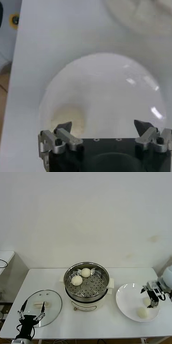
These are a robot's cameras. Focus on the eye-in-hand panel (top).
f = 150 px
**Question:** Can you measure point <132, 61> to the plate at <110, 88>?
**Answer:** I get 0.086 m.

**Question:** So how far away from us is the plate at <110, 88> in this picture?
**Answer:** The plate at <110, 88> sits about 0.382 m away.

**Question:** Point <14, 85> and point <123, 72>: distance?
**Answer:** It comes to 0.258 m.

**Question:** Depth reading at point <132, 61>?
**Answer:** That's 0.368 m.

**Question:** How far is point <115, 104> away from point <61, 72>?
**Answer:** Roughly 0.155 m.

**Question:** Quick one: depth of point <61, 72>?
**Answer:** The camera is 0.346 m from point <61, 72>.

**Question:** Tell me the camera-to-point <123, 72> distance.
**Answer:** 0.378 m.

